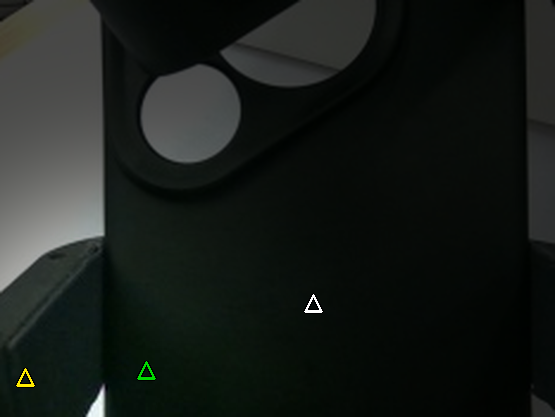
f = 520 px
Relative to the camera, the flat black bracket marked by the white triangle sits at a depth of 86 millimeters.
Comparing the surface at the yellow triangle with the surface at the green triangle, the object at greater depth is the surface at the green triangle.
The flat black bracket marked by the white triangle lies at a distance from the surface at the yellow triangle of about 44 millimeters.
